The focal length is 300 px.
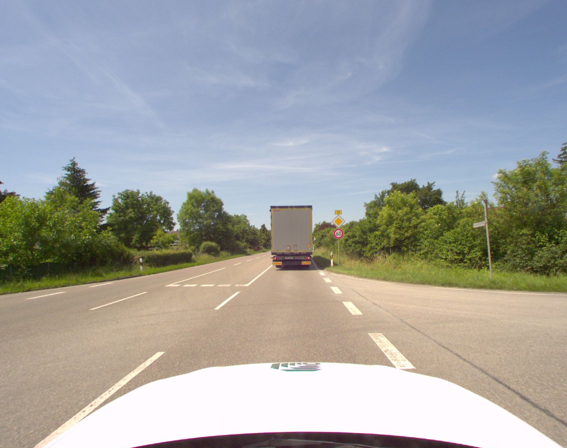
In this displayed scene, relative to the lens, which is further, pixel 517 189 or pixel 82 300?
pixel 517 189

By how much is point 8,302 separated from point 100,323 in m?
6.06

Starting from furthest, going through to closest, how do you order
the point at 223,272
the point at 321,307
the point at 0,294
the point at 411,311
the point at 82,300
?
the point at 223,272 > the point at 0,294 > the point at 82,300 > the point at 321,307 > the point at 411,311

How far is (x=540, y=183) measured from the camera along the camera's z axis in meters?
13.0

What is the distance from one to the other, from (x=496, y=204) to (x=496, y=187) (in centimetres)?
84

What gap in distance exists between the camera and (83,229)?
18.3m

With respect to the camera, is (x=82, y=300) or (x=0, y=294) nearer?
(x=82, y=300)

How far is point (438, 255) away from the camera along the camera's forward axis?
59.4 feet

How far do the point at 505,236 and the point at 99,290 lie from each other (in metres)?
18.7

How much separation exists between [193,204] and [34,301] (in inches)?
1539

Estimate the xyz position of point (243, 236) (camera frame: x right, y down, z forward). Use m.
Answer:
(-9.16, 2.95, 70.00)

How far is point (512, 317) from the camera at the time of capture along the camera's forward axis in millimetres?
5845

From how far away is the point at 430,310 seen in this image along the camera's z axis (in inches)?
262

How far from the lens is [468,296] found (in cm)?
820

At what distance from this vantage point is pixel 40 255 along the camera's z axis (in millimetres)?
15505

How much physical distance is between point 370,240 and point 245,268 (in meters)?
9.77

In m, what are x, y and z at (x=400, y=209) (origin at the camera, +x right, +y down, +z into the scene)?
(8.31, -0.95, 21.42)

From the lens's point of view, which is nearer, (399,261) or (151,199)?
(399,261)

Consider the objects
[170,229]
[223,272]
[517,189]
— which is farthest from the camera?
[170,229]

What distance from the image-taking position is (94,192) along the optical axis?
45375 mm

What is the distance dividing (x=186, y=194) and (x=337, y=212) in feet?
116

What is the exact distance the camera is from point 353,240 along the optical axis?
26.8 metres

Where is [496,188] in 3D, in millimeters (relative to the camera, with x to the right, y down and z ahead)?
(10620, -1699, 15064)
